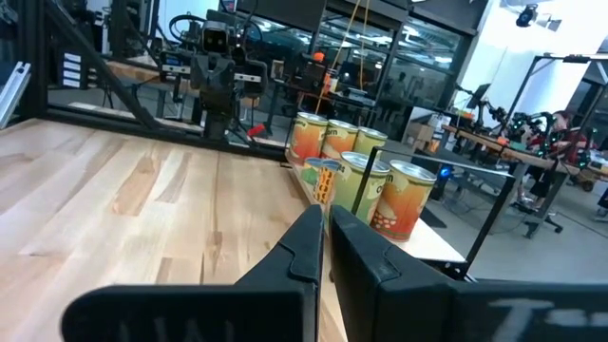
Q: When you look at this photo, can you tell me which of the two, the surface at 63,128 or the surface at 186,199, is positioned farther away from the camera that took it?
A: the surface at 63,128
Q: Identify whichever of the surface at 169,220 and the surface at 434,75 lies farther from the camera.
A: the surface at 434,75
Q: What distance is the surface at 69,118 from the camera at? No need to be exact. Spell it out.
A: fifty-seven centimetres
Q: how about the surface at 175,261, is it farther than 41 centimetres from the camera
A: no
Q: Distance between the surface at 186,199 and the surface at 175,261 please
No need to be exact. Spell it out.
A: thirteen centimetres
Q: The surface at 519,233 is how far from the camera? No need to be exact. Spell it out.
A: two hundred ninety-one centimetres
